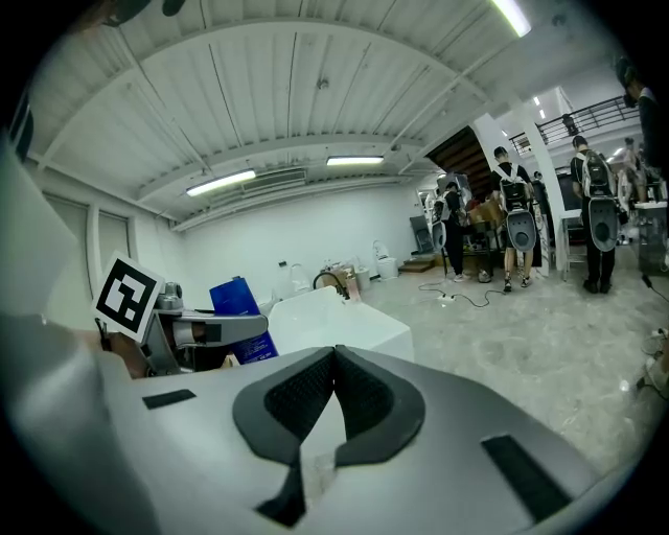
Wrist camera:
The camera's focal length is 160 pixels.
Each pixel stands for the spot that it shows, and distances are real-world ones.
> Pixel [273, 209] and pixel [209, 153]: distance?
It's about 1829 mm.
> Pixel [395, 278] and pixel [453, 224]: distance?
It's about 1708 mm.
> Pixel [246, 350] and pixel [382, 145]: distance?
It's about 3725 mm.
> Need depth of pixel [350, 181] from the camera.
Close to 3442 mm.
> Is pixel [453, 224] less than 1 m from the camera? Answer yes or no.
No.
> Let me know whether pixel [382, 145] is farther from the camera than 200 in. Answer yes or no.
No.
